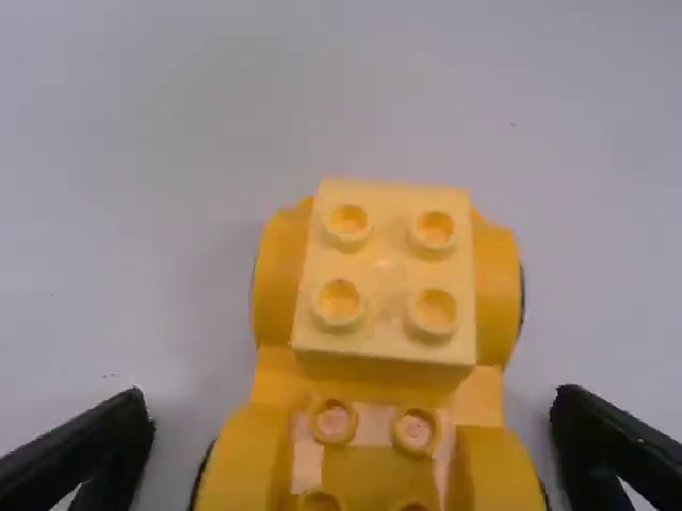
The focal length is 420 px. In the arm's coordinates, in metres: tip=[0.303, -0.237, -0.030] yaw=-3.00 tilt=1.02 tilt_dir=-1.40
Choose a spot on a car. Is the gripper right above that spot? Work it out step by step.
Car: at (279, 289)
Spot straight below the gripper: (352, 410)
Offset right in the image ≈ -0.013 m
Offset up in the image ≈ 0.020 m
Image right, in the arm's axes = (cos(yaw), sin(yaw)) = (cos(-3.00), sin(-3.00)) = (-0.990, -0.141)
Image up, in the arm's axes = (-sin(yaw), cos(yaw)) = (0.141, -0.990)
Move = offset right × image right + offset up × image up = -0.013 × (-0.990, -0.141) + 0.020 × (0.141, -0.990) = (0.016, -0.018) m
New position = tip + move = (0.303, -0.237) + (0.016, -0.018) = (0.319, -0.255) m
Distance to move = √(0.016² + (-0.018)²) = 0.024 m
Lined up (within 0.02 m)? 0.024 ≥ 0.02, so no
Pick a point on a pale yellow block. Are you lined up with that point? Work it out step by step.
Pale yellow block: at (387, 277)
Spot straight below the gripper: (352, 410)
Offset right in the image ≈ 0.009 m
Offset up in the image ≈ 0.018 m
Image right, in the arm's axes = (cos(yaw), sin(yaw)) = (cos(-3.00), sin(-3.00)) = (-0.990, -0.141)
Image up, in the arm's axes = (-sin(yaw), cos(yaw)) = (0.141, -0.990)
Move = offset right × image right + offset up × image up = 0.009 × (-0.990, -0.141) + 0.018 × (0.141, -0.990) = (-0.006, -0.019) m
New position = tip + move = (0.303, -0.237) + (-0.006, -0.019) = (0.297, -0.256) m
Distance to move = √((-0.006)² + (-0.019)²) = 0.01992 m
Lined up (within 0.02 m)? 0.01992 < 0.02, so yes
